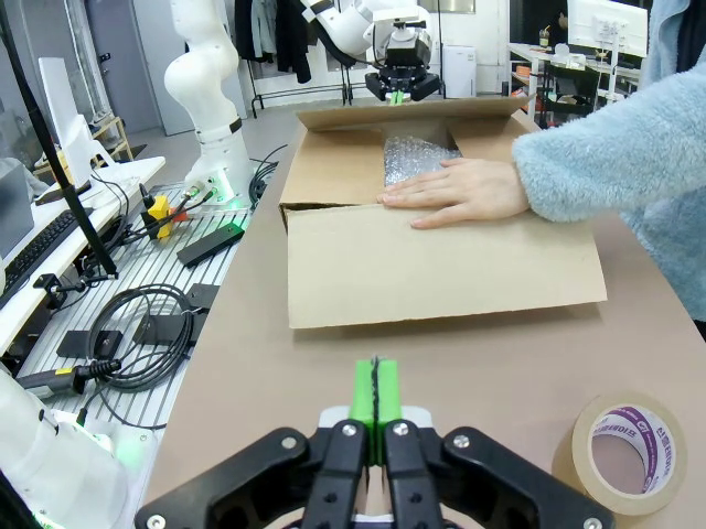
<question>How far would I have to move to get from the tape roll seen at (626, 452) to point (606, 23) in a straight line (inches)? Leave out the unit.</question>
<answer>125.4</answer>
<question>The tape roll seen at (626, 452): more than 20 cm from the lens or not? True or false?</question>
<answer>true</answer>
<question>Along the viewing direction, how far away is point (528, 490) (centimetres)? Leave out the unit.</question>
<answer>7.6</answer>
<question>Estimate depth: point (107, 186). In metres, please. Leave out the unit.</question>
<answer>1.016</answer>
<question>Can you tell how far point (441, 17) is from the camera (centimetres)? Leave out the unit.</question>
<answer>347.6</answer>
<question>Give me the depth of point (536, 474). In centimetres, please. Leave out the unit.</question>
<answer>8.1</answer>
